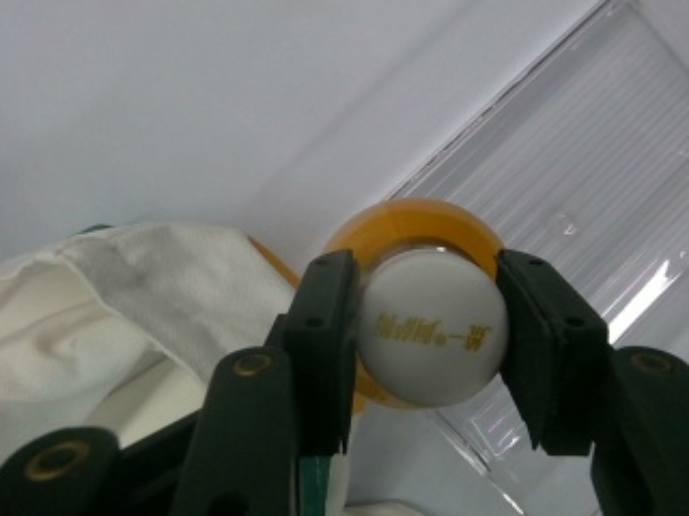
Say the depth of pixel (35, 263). It's 5.9 in away.
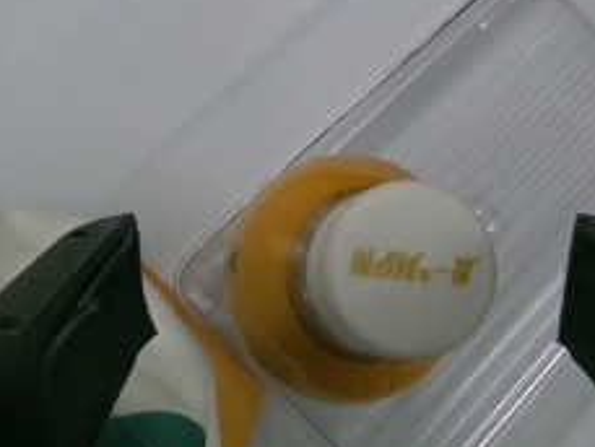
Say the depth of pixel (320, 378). It's 5.1 in away.
